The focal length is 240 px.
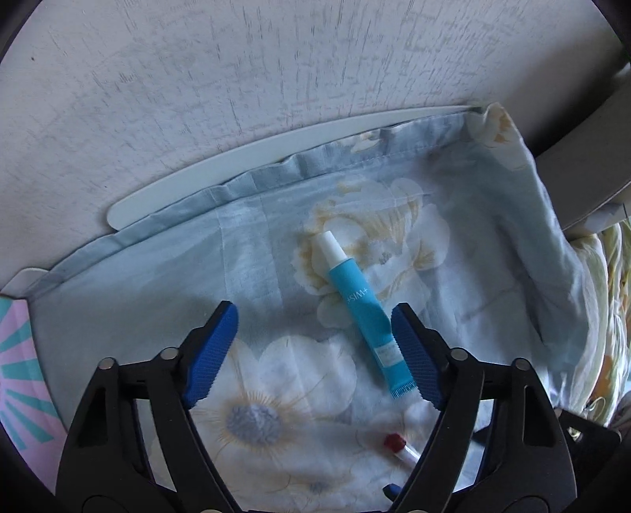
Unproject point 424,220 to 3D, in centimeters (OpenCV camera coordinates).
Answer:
(7.2, -1.9, 14.4)

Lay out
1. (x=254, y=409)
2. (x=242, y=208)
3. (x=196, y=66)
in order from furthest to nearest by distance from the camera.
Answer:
(x=242, y=208) → (x=254, y=409) → (x=196, y=66)

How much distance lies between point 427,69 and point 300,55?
0.257 ft

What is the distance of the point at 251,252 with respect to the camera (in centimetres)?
13.6

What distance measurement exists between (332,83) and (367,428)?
0.189 meters

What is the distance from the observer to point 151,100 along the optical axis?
0.250 ft

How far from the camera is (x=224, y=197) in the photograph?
0.141m

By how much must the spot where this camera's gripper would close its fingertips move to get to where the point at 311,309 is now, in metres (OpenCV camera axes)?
(-0.001, -0.002, 0.001)

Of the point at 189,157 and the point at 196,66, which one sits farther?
the point at 189,157

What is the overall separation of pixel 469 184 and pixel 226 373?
0.674 ft

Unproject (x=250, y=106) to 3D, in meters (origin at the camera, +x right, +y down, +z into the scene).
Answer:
(-0.033, -0.074, 0.105)

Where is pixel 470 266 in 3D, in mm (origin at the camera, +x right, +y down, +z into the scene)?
(105, 11, 137)

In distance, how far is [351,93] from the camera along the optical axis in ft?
0.373

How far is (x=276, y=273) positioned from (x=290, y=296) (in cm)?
1.6

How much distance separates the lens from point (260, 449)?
101 millimetres

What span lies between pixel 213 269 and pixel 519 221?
211 mm

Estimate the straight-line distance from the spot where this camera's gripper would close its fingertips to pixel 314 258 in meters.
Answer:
0.031

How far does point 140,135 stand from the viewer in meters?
0.091

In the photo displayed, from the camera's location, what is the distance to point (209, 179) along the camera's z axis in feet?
0.437

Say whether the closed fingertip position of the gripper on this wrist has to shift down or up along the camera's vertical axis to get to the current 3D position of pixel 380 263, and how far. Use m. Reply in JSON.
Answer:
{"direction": "up", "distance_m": 0.027}

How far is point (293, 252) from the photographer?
138 millimetres

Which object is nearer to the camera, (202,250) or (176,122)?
(176,122)

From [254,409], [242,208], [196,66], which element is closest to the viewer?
[196,66]

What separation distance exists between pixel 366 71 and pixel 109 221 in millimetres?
187

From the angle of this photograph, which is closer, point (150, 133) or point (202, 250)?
point (150, 133)

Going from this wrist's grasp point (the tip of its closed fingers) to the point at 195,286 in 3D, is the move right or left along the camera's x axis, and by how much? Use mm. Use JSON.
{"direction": "left", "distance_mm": 69}

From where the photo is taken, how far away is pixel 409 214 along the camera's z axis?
0.473 feet
